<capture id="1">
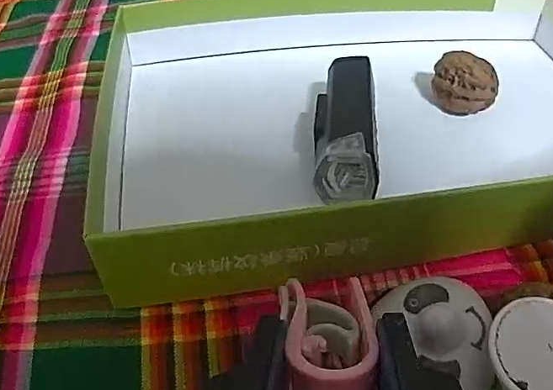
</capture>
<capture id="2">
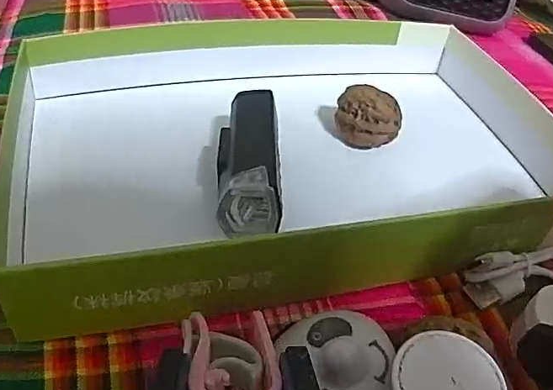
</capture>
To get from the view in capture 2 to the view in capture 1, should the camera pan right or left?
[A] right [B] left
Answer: B
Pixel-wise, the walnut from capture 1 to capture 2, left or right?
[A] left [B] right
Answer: A
